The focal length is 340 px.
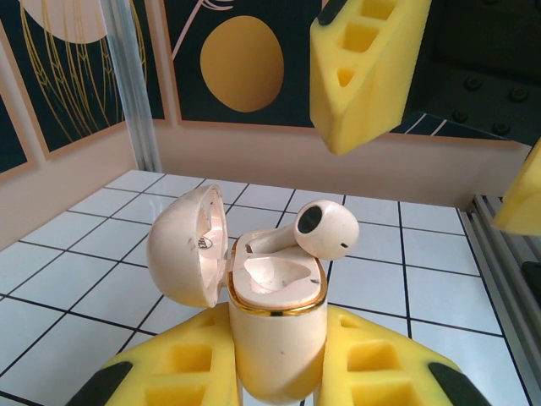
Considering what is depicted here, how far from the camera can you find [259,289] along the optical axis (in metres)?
0.072

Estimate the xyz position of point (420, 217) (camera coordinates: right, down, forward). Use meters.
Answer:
(0.264, 0.022, 0.579)

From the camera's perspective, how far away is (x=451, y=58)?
132 millimetres

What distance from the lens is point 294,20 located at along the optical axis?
0.604 metres

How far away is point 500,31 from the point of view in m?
0.116

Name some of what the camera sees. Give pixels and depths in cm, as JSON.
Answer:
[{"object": "pale beige charging case", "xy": [275, 347], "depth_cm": 6.6}]

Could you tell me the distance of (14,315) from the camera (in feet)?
1.329

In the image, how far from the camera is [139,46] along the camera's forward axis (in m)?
0.703

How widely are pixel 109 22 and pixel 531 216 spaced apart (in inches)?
31.31

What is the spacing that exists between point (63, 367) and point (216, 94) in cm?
55.4

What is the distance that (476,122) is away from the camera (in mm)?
138

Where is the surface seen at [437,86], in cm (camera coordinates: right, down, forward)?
(7.1, -5.0, 14.0)

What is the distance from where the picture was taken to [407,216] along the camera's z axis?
583 mm

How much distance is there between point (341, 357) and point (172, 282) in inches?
1.44

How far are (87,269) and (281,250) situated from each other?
1.561ft

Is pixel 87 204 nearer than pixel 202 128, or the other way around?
pixel 87 204

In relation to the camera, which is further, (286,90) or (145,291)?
(286,90)

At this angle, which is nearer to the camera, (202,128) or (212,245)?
(212,245)
